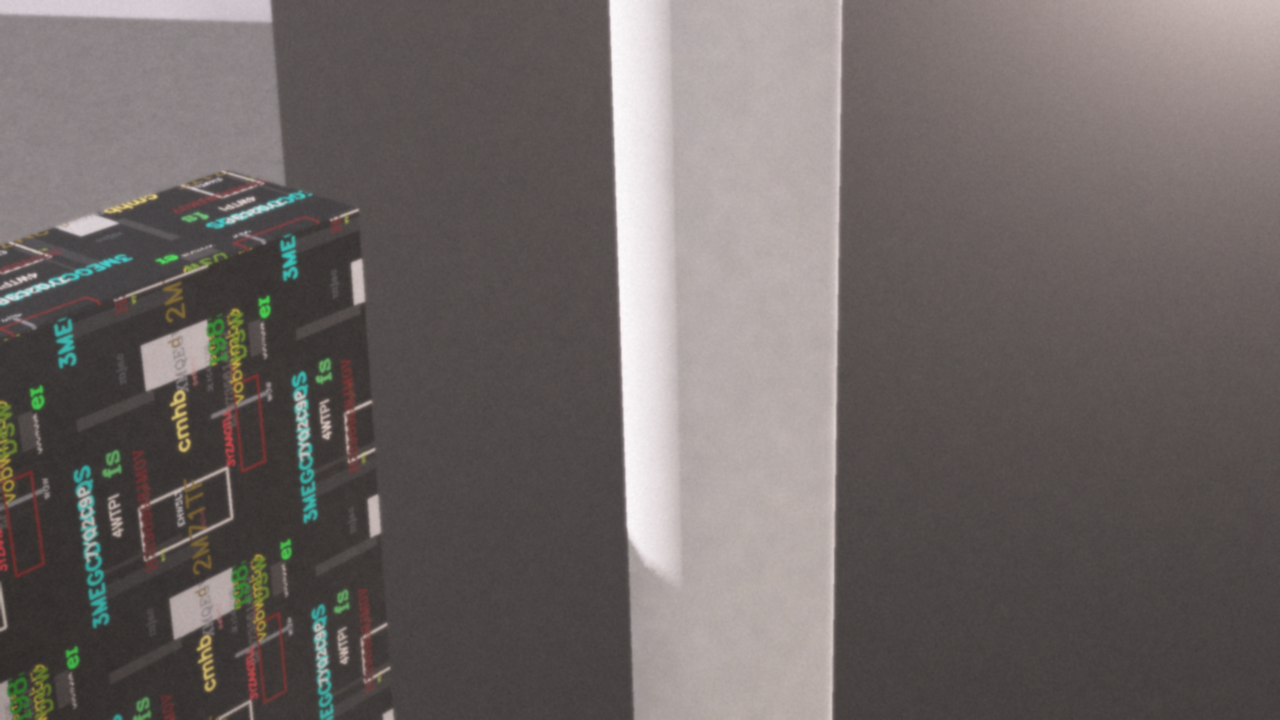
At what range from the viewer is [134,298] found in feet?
1.853

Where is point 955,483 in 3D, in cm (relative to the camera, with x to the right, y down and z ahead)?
(15.1, 5.9, 104.7)

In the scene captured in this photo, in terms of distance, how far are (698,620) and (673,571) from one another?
13 millimetres

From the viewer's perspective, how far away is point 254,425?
61.0 cm

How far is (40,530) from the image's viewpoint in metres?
0.559

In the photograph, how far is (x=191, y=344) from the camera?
1.916ft

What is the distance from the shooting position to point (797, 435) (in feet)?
1.573

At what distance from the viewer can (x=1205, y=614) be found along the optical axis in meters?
1.053

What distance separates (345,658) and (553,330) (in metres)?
0.403

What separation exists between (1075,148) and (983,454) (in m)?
0.157

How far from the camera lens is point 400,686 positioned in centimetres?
114.7

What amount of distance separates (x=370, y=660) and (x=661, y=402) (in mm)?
230

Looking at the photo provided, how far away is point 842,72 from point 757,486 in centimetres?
52.4

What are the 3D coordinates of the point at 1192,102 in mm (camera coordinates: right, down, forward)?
(241, -112, 956)

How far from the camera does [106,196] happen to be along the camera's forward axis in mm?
4112

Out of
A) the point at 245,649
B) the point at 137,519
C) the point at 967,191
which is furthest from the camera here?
the point at 967,191

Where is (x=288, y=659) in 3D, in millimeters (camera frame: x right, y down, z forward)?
(-103, 88, 644)

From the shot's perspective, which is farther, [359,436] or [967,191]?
[967,191]

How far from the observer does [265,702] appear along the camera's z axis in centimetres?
64.1

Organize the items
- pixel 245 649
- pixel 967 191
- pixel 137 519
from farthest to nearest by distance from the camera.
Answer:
pixel 967 191, pixel 245 649, pixel 137 519

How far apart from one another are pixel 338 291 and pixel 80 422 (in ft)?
0.301

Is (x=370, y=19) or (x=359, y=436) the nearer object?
(x=359, y=436)
